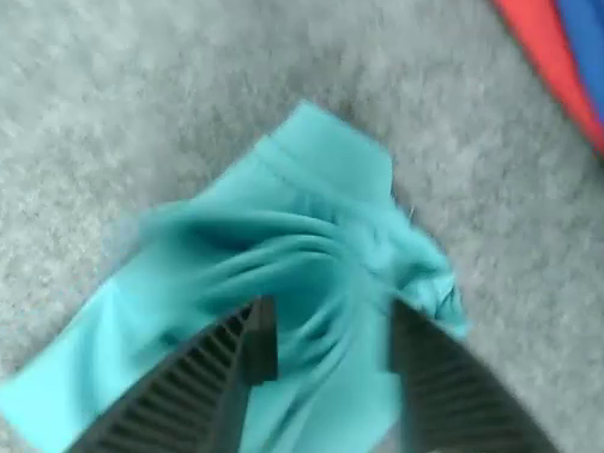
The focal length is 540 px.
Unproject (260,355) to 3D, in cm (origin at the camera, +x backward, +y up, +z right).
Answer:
(-12.0, -2.9, -0.9)

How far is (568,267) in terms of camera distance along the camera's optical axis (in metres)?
0.22

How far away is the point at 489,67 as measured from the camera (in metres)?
0.23

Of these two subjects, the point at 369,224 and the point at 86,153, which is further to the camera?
the point at 86,153

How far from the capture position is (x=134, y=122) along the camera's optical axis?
0.24 metres

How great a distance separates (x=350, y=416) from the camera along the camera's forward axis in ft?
0.63

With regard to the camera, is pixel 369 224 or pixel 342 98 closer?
pixel 369 224

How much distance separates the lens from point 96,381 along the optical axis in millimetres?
219

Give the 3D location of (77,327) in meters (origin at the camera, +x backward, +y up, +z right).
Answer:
(-0.226, -0.042, -0.093)

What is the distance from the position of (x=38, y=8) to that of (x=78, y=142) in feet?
0.21

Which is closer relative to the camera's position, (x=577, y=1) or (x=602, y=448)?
(x=577, y=1)

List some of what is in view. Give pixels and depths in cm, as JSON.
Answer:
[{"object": "rumpled teal shirt", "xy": [289, 255], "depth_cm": 18.7}]

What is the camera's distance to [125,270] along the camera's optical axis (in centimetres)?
21.8

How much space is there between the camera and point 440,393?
0.10 meters

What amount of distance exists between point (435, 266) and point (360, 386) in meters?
0.05

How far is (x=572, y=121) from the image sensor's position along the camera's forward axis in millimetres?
227

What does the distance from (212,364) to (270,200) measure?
0.303 feet

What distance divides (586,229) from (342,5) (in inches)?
5.55
